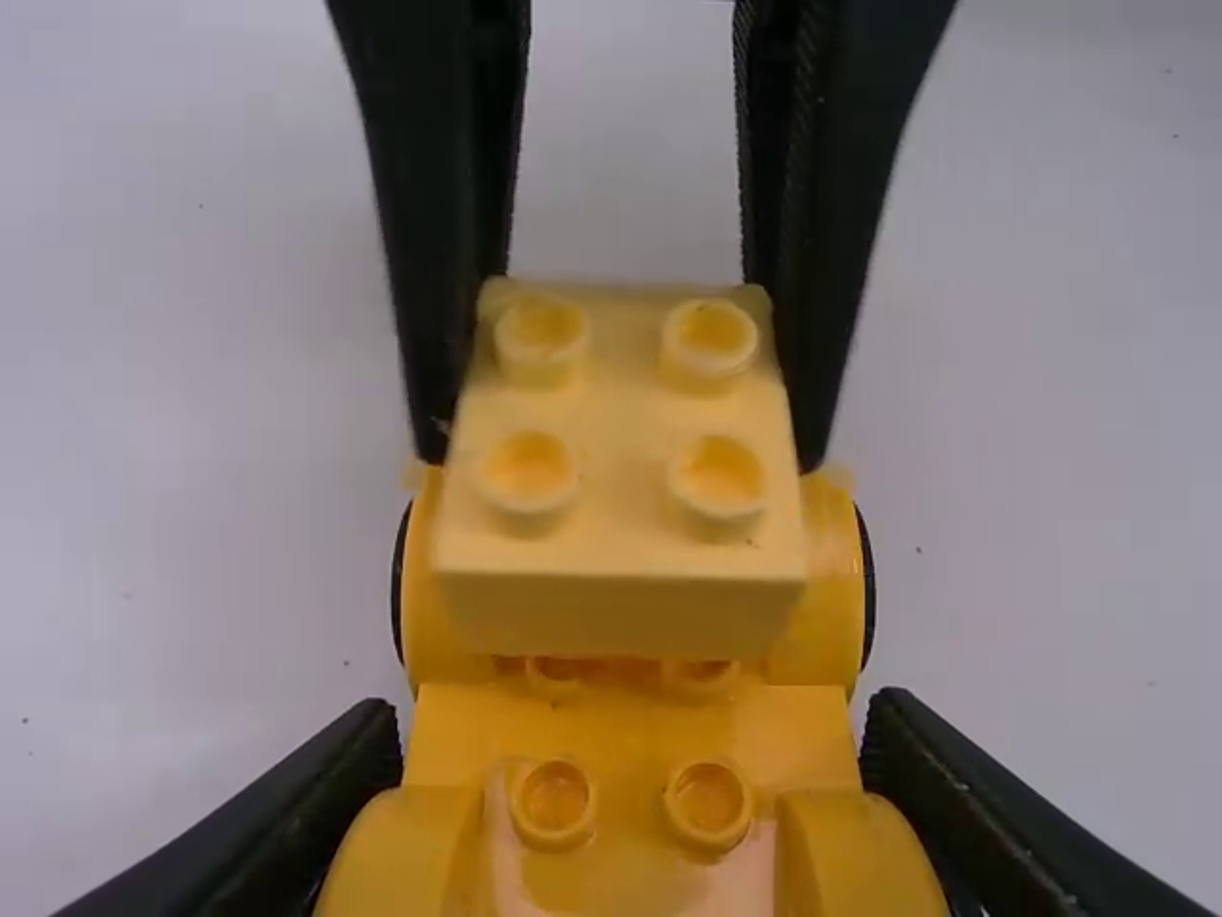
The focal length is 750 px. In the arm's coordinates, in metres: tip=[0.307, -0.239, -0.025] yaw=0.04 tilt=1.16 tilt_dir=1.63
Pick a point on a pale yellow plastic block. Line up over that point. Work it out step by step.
Pale yellow plastic block: pixel (621, 511)
Spot straight below the gripper: (631, 736)
Gap right in the picture ≈ 0.000 m
Gap up in the picture ≈ 0.007 m
Picture right, in the arm's axes = (cos(yaw), sin(yaw)) = (cos(0.04), sin(0.04)) = (0.999, 0.040)
Picture up, in the arm's axes = (-sin(yaw), cos(yaw)) = (-0.040, 0.999)
Move = gap right × picture right + gap up × picture up = 0.000 × (0.999, 0.040) + 0.007 × (-0.040, 0.999) = (0.000, 0.007) m
New position = tip + move = (0.307, -0.239) + (0.000, 0.007) = (0.307, -0.232) m
Distance to move = √(0.000² + 0.007²) = 0.007 m
Lined up already (within 0.02 m)? 0.007 < 0.02, so yes
